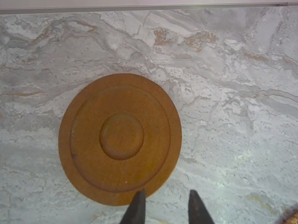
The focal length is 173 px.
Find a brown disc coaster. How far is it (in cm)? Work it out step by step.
Location: (119, 136)
Edges: (61, 163), (178, 114)
Size in pixels = sqrt((178 - 61)^2 + (163 - 114)^2) = 127 px
True size ≈ 10.9 cm
Depth = focal length * true size / size in pixels = 173 * 10.9 / 127 = 14.8 cm
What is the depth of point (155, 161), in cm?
15.9
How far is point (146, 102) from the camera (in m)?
0.167
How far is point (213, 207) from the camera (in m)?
0.165
